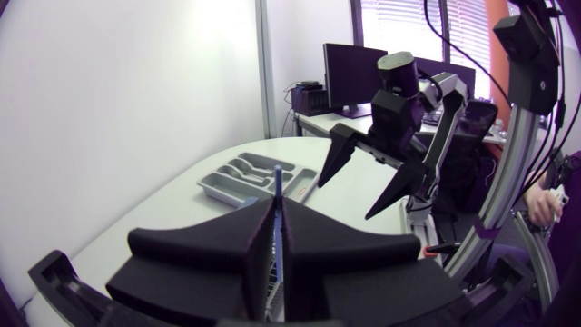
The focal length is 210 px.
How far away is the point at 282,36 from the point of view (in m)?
1.743

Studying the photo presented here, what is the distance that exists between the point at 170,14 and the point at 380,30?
219.5 centimetres

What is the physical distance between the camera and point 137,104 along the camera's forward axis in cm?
61.9

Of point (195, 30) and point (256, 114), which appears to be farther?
point (256, 114)

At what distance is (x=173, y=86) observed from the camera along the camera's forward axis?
0.775m

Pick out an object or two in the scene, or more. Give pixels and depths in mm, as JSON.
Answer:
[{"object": "organizer", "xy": [238, 183], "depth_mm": 685}]

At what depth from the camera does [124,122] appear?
22.69 inches

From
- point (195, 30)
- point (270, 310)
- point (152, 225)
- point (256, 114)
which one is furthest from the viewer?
point (256, 114)

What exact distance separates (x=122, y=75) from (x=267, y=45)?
28.78 inches

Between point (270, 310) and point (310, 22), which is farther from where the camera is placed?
point (310, 22)

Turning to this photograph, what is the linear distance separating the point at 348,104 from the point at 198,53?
3.449ft

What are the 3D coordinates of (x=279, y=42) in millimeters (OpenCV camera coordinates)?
(-26, -958, 1693)

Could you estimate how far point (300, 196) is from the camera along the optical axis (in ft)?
2.168

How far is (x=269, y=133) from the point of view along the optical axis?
119.1 cm

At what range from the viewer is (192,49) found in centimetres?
82.6

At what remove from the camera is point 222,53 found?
1030 mm

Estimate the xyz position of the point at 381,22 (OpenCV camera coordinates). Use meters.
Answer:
(1.156, -1.459, 1.859)

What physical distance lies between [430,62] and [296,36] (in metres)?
1.427
